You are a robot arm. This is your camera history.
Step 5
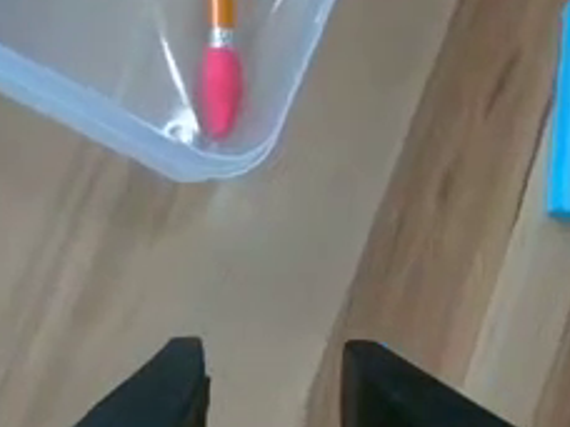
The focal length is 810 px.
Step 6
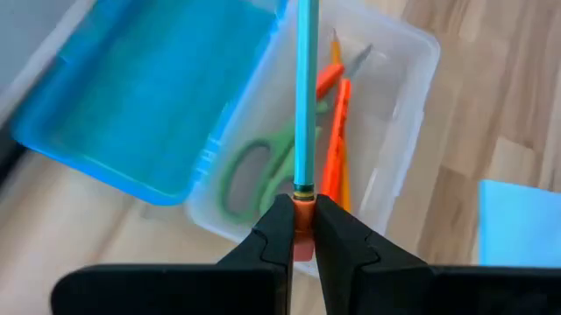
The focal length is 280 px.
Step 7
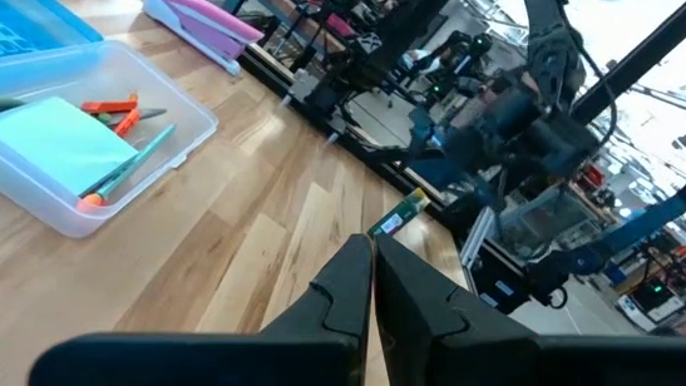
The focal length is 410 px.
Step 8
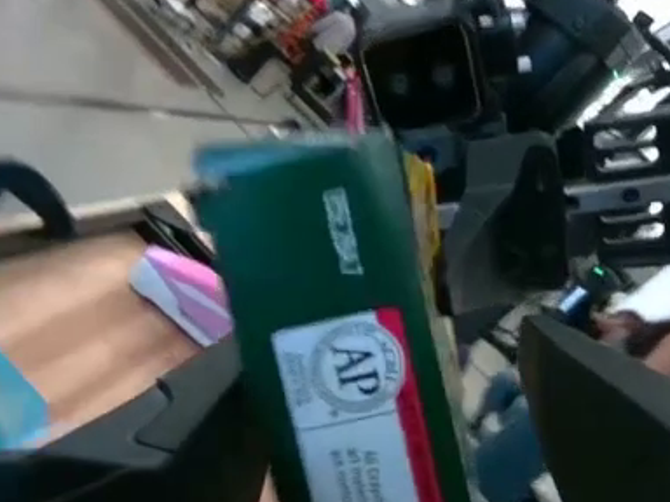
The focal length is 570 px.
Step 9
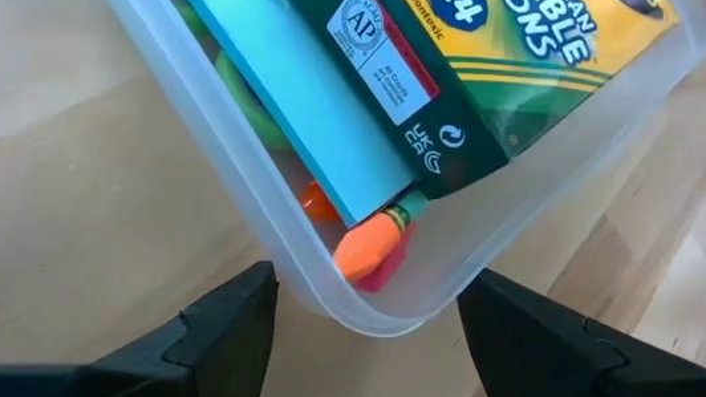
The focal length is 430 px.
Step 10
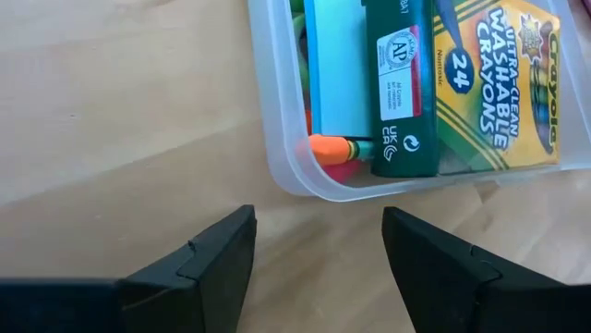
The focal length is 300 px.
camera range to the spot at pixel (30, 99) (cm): 8.9
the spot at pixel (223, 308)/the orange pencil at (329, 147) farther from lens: orange pencil at (329, 147)
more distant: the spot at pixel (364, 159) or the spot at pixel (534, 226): spot at pixel (534, 226)
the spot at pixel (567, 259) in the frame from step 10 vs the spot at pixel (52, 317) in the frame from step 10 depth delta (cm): 17.7
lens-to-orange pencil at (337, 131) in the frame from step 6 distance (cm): 22.6
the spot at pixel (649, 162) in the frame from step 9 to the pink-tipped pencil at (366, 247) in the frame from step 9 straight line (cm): 19.2
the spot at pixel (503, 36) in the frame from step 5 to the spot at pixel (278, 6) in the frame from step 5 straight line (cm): 7.8
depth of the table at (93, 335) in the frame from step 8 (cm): 49.2
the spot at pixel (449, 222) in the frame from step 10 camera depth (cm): 16.1
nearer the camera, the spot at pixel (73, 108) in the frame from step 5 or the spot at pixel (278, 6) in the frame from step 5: spot at pixel (73, 108) in the frame from step 5
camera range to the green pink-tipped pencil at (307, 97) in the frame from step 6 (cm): 9.3
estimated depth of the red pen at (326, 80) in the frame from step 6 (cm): 23.6
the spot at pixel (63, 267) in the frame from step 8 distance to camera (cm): 53.1
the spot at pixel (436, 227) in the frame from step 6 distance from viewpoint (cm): 22.9
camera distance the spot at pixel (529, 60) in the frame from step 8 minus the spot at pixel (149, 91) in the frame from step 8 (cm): -349.6
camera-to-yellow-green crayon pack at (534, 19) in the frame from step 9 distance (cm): 10.7
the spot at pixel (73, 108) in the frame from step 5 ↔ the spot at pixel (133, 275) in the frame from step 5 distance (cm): 5.0
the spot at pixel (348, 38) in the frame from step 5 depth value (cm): 25.5
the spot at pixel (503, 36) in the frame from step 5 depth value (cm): 27.4
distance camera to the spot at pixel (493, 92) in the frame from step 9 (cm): 10.0
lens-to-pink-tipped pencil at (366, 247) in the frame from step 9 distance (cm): 10.6
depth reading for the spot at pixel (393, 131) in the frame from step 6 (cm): 24.5
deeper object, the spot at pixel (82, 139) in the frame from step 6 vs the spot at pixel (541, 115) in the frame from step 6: spot at pixel (541, 115) in the frame from step 6
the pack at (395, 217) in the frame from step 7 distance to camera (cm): 53.8
